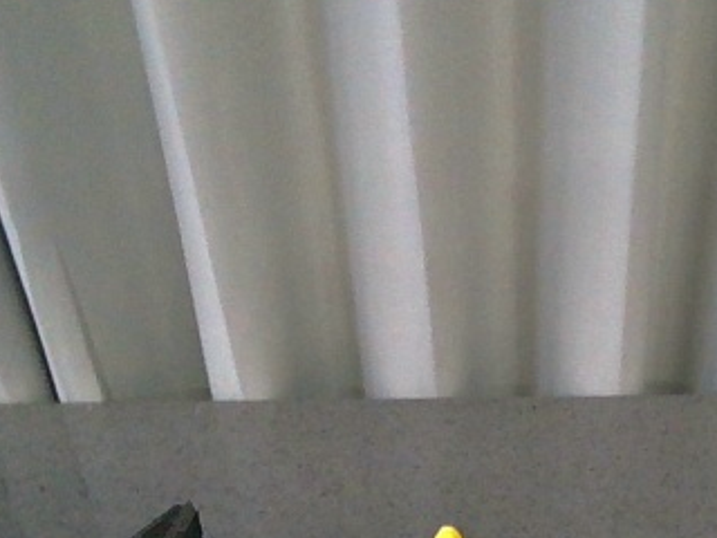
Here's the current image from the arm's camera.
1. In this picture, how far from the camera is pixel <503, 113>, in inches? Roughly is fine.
24 in.
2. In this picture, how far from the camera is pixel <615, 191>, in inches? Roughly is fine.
22 in.
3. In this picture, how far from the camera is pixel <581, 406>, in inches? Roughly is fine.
25 in.
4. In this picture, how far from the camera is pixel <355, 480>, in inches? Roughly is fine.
23 in.
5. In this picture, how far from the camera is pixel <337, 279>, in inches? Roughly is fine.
28 in.
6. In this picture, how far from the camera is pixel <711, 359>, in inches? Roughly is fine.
26 in.
